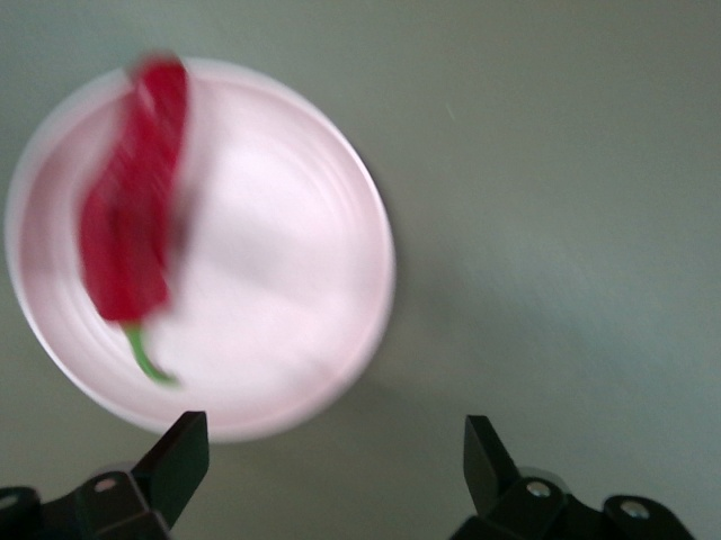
Could you estimate how far the chili pepper at pixel (133, 207) is from the camera? Use m. Format: JSON
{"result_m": 0.197}
how far is it the chili pepper at pixel (133, 207) to the spot at (615, 32)
Use m. Format: JSON
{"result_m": 0.273}
Note to self: check how much farther the spot at (81, 459) is from the camera than the spot at (122, 99). Use m. Format: JSON
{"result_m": 0.057}
